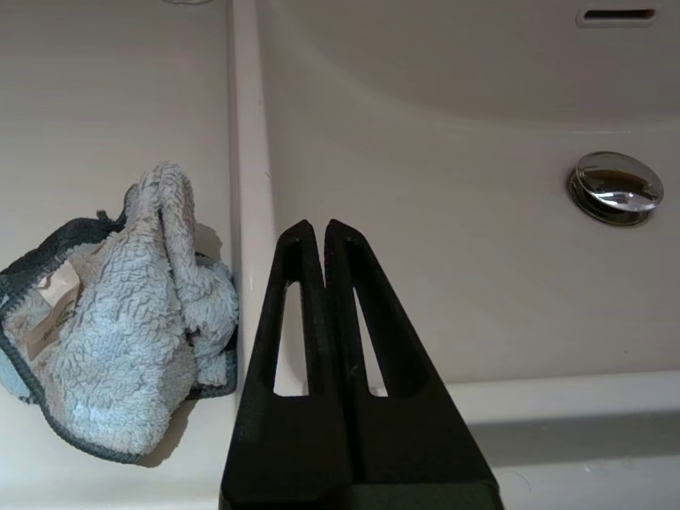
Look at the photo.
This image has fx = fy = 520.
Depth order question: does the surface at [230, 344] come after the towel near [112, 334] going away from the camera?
Yes
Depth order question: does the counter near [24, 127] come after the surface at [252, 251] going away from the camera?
Yes
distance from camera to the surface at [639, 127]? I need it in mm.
486 millimetres
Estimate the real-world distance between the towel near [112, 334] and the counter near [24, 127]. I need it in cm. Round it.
25 centimetres
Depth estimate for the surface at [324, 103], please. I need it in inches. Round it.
17 inches
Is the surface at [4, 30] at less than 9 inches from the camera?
No
